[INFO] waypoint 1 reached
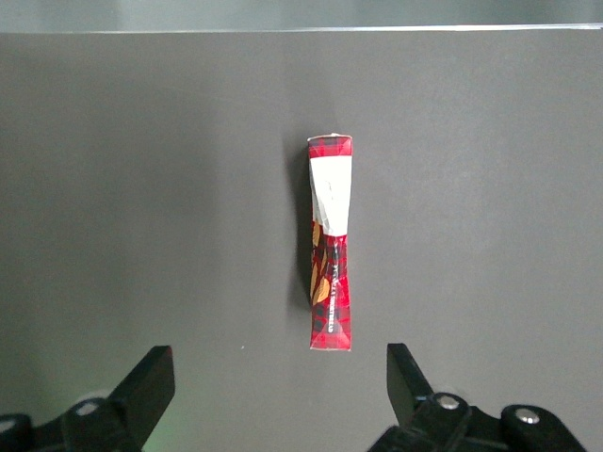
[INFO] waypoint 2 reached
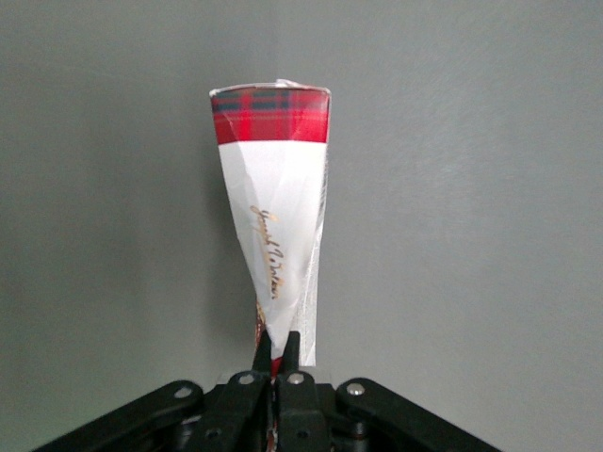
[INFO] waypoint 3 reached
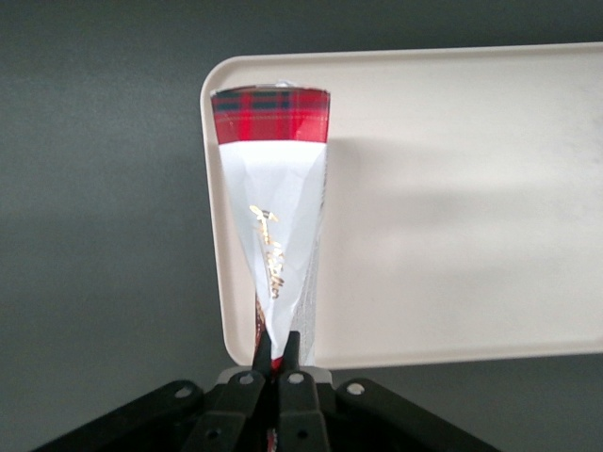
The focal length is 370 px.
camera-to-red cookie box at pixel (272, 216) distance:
135 mm
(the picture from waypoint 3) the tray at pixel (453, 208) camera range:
311 mm
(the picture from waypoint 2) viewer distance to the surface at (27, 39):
315 mm
